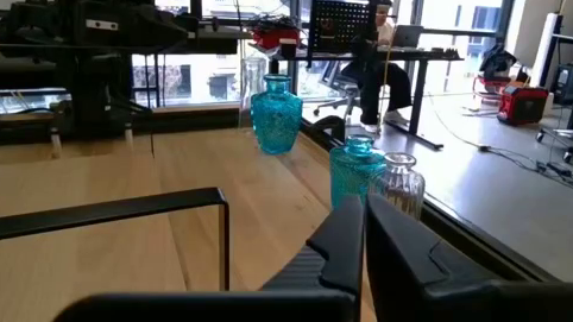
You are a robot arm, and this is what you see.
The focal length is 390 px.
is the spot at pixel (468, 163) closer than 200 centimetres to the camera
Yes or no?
No.
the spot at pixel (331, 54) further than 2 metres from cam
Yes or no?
Yes.
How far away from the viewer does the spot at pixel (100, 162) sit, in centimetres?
49.1 centimetres.
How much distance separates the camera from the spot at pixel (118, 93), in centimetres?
72.8 centimetres.
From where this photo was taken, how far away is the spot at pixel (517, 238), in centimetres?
204.6 centimetres.
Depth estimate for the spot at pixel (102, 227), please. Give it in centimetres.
36.1 centimetres.
